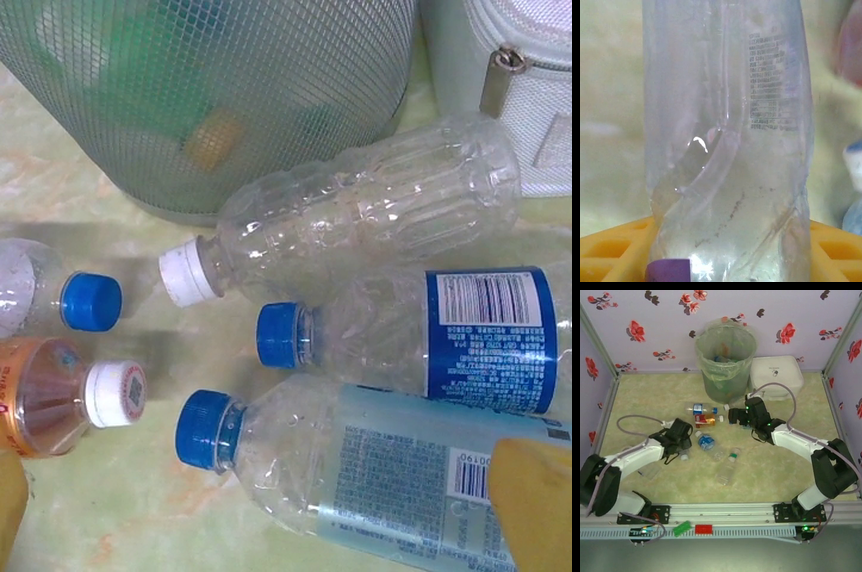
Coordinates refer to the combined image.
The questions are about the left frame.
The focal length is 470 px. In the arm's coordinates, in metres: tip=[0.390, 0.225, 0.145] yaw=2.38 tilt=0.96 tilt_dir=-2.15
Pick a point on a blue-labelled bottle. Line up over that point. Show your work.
Blue-labelled bottle: at (458, 335)
Spot straight below the gripper: (310, 497)
Offset right in the picture ~ 0.057 m
Offset up in the picture ~ 0.050 m
Picture right, in the arm's axes = (cos(yaw), sin(yaw)) = (cos(2.38), sin(2.38)) = (-0.724, 0.690)
Picture up, in the arm's axes = (-sin(yaw), cos(yaw)) = (-0.690, -0.724)
Move = offset right * picture right + offset up * picture up = 0.057 * (-0.724, 0.690) + 0.050 * (-0.690, -0.724) = (-0.076, 0.003) m
New position = tip + move = (0.390, 0.225) + (-0.076, 0.003) = (0.314, 0.228) m
Length of the move = sqrt((-0.076)**2 + 0.003**2) = 0.076 m
Already lined up (within 0.02 m)? 0.076 >= 0.02, so no
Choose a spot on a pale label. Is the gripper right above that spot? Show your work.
Pale label: at (374, 466)
Spot straight below the gripper: (310, 497)
Offset right in the picture ~ 0.022 m
Offset up in the picture ~ 0.009 m
Picture right, in the arm's axes = (cos(yaw), sin(yaw)) = (cos(2.38), sin(2.38)) = (-0.724, 0.690)
Picture up, in the arm's axes = (-sin(yaw), cos(yaw)) = (-0.690, -0.724)
Move = offset right * picture right + offset up * picture up = 0.022 * (-0.724, 0.690) + 0.009 * (-0.690, -0.724) = (-0.022, 0.009) m
New position = tip + move = (0.390, 0.225) + (-0.022, 0.009) = (0.368, 0.234) m
Length of the move = sqrt((-0.022)**2 + 0.009**2) = 0.024 m
Lined up (within 0.02 m)? 0.024 >= 0.02, so no
